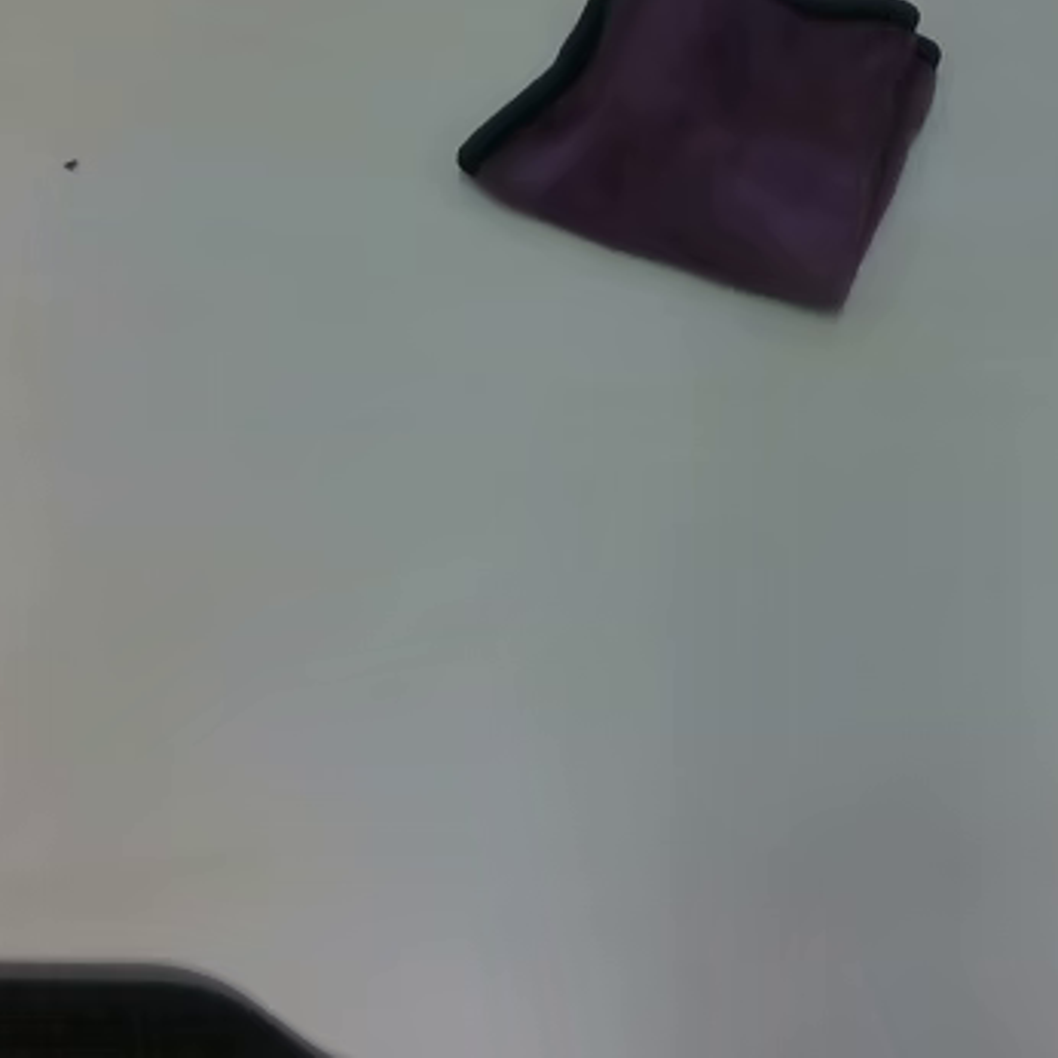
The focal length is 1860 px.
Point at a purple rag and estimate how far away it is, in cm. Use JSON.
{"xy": [726, 117], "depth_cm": 58.7}
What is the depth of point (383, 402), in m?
0.543
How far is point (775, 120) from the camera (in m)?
0.587
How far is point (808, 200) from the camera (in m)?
0.569
